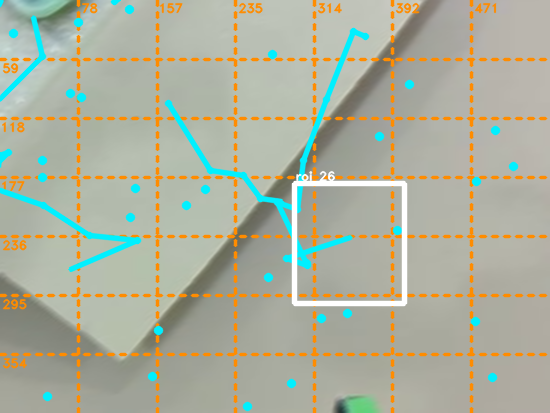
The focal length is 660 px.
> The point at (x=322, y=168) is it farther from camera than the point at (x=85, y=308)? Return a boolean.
True
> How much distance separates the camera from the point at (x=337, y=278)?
Around 15.4 inches
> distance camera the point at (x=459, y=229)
Around 15.9 inches
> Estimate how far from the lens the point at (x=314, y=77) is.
Around 14.4 inches
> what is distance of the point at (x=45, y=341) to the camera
Around 14.4 inches
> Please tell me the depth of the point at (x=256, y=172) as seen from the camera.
Around 14.1 inches
